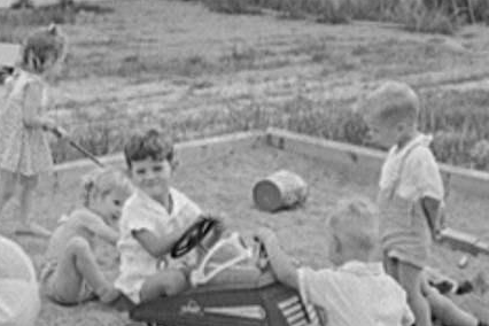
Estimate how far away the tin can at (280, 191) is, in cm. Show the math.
Opposite edges: (251, 191), (308, 191)
Actual size ≈ 31.7 cm
Size in the image = 308 - 251 = 57 px
Focal length ≈ 1480 px
Distance = focal length · actual size / size in the image = 1480 · 31.7 / 57 = 823.1 cm
